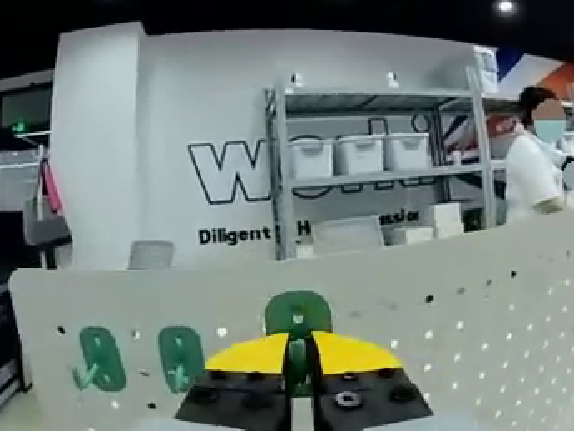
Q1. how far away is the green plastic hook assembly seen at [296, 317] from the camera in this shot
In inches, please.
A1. 5.1 inches

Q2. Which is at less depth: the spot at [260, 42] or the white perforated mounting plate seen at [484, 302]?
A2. The white perforated mounting plate seen at [484, 302]

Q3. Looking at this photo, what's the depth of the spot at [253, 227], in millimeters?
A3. 2658 millimeters

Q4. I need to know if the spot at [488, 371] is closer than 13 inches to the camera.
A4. Yep

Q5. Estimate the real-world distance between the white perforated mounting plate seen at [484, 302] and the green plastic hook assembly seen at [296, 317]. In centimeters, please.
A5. 16.4 centimeters

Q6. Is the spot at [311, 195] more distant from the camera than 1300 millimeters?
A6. Yep

